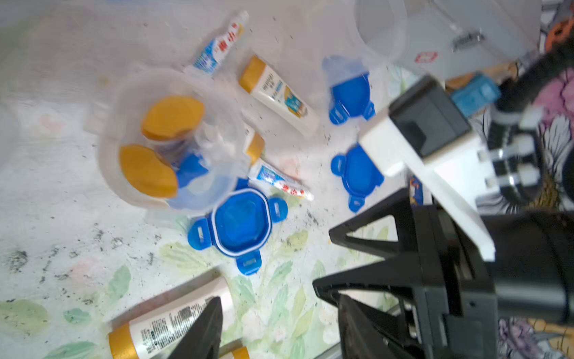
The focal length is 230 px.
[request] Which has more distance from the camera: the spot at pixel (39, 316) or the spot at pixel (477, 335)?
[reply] The spot at pixel (39, 316) is more distant.
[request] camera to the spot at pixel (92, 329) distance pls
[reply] About 8.5 inches from the camera.
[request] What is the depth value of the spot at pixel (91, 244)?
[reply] The spot at pixel (91, 244) sits about 8.4 inches away.
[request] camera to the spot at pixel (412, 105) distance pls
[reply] 4.5 inches, roughly.
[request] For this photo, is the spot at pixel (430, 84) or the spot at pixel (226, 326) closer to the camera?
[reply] The spot at pixel (430, 84) is the nearer one.
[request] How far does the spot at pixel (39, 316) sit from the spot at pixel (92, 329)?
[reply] 1.7 inches
